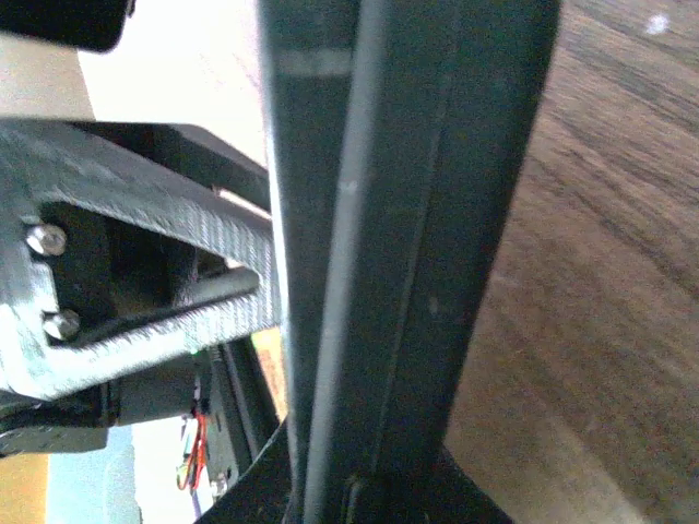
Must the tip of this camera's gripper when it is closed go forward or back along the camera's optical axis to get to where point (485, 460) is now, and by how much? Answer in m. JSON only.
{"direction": "forward", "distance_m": 0.020}

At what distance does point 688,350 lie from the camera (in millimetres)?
77

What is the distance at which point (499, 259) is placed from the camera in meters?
0.112

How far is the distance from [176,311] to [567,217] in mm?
93

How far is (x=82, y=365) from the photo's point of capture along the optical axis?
3.99 inches

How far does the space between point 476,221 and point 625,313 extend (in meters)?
0.068

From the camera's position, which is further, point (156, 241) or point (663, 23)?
point (156, 241)

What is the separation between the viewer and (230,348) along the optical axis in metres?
0.281

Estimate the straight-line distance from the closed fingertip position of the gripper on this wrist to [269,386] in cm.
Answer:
15.6

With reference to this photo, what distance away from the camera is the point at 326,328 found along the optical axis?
0.145ft

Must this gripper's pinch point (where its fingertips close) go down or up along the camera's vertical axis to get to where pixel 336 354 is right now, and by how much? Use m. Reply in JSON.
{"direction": "up", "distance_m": 0.025}

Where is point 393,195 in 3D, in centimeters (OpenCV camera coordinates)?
(0.4, -0.6, 3.7)

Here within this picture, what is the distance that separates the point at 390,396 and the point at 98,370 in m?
0.087

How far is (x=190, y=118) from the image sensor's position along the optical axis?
0.401 meters

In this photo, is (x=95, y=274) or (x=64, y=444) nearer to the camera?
(x=95, y=274)

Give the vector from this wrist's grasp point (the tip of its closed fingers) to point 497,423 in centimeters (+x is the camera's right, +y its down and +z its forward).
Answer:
(3.8, 0.8, 1.6)

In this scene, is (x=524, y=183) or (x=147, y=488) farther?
(x=147, y=488)

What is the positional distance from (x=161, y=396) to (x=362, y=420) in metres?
0.289

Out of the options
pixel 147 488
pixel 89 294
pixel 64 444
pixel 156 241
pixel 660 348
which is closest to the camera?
pixel 660 348

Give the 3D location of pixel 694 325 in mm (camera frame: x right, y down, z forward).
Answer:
(63, 12, 76)

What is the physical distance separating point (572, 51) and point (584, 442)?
0.087 m

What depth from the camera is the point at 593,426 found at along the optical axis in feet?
0.298

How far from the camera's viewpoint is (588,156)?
0.092 meters

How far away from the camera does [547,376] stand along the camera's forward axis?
0.100 m

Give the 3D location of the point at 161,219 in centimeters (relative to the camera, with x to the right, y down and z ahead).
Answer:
(-4.0, -0.9, 9.1)

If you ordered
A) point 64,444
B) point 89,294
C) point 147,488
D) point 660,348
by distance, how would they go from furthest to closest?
point 147,488 → point 64,444 → point 89,294 → point 660,348

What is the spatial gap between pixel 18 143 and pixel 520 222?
11.3cm
